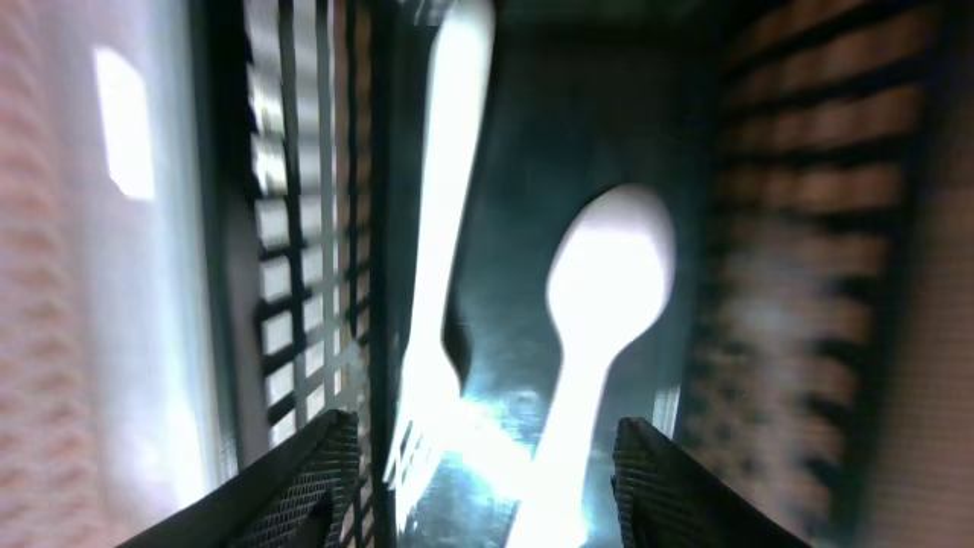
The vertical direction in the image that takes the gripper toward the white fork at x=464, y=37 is up.
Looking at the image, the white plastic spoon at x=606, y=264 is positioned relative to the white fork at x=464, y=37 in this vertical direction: down.
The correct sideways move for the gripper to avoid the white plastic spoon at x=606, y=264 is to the left.
